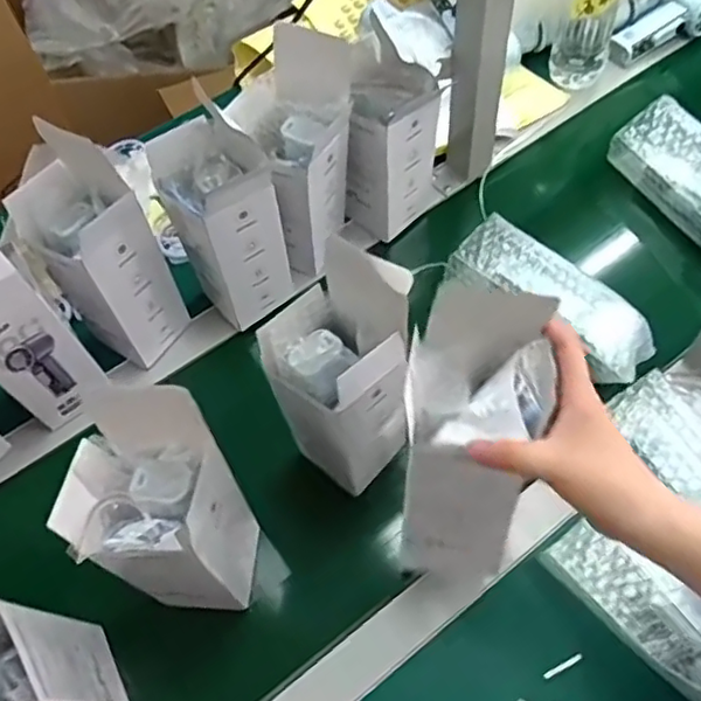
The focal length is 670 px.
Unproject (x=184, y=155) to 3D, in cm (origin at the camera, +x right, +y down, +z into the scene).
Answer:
(-14.5, -17.0, 58.9)

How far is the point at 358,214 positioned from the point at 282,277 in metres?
0.13

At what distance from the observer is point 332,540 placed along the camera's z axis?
0.76 m

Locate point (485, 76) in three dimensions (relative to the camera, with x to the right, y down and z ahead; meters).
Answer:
(0.135, -0.273, 0.673)

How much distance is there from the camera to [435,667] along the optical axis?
0.55m

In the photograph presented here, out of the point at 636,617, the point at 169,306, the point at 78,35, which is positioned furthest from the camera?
the point at 78,35

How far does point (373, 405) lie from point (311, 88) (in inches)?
11.23

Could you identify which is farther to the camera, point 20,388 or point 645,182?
point 645,182

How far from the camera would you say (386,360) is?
47.6 cm

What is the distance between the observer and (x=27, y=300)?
1.747 ft

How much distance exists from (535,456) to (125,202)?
38.6 centimetres

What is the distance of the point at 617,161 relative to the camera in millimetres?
763

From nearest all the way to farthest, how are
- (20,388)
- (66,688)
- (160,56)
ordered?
(66,688)
(20,388)
(160,56)

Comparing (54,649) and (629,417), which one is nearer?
(54,649)

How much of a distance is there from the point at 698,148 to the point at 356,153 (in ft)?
1.16

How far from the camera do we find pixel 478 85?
26.89 inches

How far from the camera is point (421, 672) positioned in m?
0.55

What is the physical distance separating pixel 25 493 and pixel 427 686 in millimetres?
419

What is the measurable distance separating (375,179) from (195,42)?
45.23 inches

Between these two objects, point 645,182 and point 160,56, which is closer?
point 645,182

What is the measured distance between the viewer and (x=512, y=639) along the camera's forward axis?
540 mm

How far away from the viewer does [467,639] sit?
54.9 cm

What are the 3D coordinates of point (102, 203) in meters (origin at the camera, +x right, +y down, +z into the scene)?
(-0.211, -0.125, 0.573)
